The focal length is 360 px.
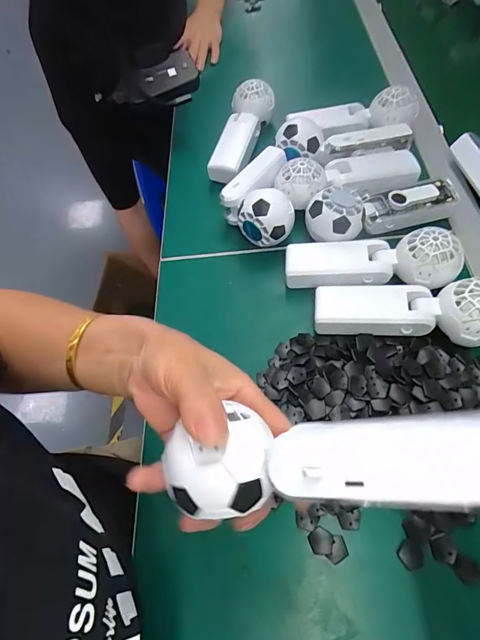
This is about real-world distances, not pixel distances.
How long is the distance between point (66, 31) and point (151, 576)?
2.177 feet

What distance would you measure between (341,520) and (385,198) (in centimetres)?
33.4

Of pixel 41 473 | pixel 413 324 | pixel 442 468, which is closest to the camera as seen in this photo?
pixel 442 468

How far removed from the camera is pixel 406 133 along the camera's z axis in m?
0.438

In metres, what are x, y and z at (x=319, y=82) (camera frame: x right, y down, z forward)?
(0.204, -0.610, 0.916)

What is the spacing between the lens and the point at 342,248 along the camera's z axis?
0.377m

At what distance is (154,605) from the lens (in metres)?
0.262

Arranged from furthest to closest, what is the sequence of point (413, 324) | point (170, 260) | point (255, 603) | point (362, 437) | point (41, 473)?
point (170, 260), point (413, 324), point (255, 603), point (41, 473), point (362, 437)

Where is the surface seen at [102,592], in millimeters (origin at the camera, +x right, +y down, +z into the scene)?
(-67, 132, 172)

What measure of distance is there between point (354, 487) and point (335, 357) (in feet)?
0.645

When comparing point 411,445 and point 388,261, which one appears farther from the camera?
point 388,261

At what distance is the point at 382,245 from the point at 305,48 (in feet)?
2.611

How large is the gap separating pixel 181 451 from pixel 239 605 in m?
0.171

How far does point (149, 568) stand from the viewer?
271mm

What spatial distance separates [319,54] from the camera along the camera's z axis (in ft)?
3.002

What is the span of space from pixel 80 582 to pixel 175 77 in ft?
1.879

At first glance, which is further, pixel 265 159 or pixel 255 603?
pixel 265 159

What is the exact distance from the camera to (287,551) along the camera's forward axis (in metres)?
0.281

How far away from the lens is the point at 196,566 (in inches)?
10.85

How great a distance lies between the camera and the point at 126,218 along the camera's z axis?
828mm

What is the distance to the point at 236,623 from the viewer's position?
26.0cm

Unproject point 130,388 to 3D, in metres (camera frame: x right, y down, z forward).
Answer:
(-0.076, 0.047, 0.245)

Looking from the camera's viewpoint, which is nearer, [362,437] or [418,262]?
[362,437]
